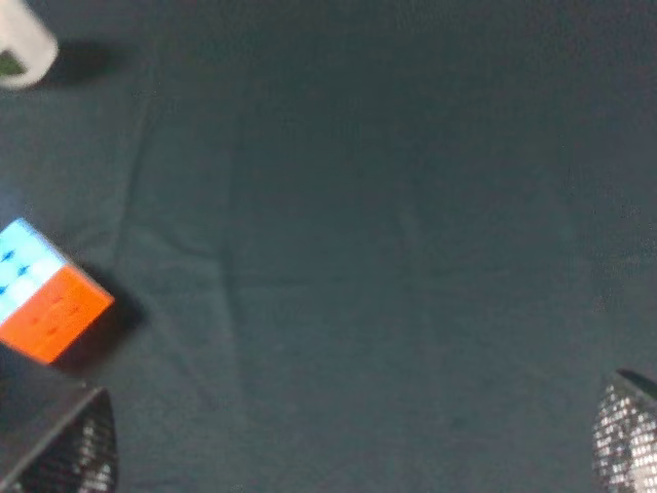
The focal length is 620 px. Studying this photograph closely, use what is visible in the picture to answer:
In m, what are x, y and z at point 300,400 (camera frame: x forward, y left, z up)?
(0.351, 0.015, -0.085)

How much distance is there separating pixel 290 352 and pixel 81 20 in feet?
1.320

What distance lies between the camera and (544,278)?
358 mm

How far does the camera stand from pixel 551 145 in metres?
0.404

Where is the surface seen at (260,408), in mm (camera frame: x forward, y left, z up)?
(353, 38, -90)

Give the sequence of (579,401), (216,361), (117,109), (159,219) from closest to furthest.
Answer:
(579,401) → (216,361) → (159,219) → (117,109)

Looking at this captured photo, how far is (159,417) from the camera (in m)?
0.363

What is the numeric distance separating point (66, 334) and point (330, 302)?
0.553 ft

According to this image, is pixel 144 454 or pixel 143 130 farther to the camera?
pixel 143 130

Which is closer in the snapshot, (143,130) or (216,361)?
(216,361)

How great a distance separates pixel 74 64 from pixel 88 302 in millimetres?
258

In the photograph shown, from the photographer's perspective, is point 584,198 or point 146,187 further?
point 146,187

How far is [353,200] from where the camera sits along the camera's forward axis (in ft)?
1.356

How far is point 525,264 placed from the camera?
365mm

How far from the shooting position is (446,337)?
13.85 inches

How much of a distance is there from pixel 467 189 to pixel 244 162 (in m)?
0.161

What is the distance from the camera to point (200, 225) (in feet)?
1.408

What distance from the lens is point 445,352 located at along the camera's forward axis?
34.7 centimetres

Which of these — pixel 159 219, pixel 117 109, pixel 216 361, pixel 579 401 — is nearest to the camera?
pixel 579 401

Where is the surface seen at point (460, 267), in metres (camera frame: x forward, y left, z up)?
(0.372, -0.081, -0.010)

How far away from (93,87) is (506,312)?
0.386 meters

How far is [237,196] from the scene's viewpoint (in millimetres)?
436

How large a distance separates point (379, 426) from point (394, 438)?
10 millimetres
